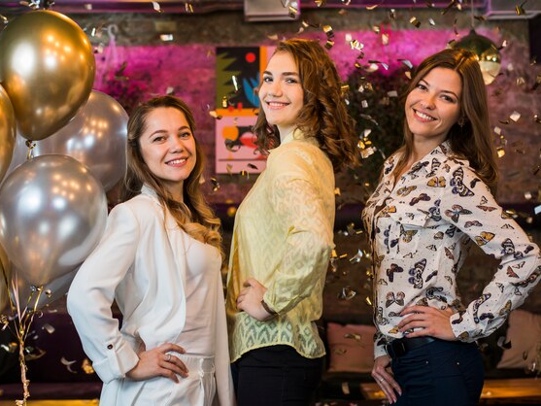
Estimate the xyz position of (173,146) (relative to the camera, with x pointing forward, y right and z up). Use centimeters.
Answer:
(225, -27, 16)

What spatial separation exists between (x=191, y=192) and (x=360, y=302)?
13.8 ft

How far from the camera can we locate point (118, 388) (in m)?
2.13

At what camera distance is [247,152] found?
6.29m

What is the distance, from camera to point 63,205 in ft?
7.22

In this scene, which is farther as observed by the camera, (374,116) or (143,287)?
(374,116)

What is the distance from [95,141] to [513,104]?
15.2 ft

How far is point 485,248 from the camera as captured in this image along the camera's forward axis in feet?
7.30

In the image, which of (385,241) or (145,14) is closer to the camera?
(385,241)

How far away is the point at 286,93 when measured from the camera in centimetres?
226

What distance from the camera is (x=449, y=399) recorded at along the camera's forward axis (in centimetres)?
215

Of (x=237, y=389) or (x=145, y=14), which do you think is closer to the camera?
(x=237, y=389)

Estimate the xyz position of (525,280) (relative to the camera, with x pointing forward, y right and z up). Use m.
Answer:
(2.19, 0.68, -0.21)

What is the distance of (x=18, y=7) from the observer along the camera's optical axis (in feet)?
20.2

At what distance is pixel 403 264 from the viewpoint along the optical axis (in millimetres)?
2250

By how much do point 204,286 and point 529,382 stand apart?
3660 mm

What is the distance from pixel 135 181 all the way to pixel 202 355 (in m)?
0.52

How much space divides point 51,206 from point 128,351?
45 centimetres

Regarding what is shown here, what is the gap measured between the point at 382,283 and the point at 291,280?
36cm

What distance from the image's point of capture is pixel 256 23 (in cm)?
646

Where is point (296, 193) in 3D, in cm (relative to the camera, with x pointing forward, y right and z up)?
(209, 7, 2)
